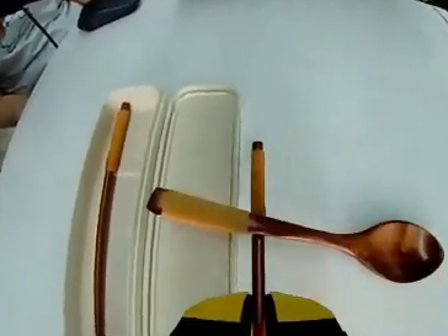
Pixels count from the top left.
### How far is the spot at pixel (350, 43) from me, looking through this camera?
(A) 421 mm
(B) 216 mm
B

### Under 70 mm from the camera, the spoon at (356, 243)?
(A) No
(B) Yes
A

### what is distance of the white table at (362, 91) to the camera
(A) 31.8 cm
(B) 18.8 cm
B

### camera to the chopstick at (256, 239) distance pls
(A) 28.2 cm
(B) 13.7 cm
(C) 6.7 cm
B

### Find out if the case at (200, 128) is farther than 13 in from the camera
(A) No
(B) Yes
A

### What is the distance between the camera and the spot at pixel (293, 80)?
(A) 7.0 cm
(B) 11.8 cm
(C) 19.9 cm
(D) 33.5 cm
C

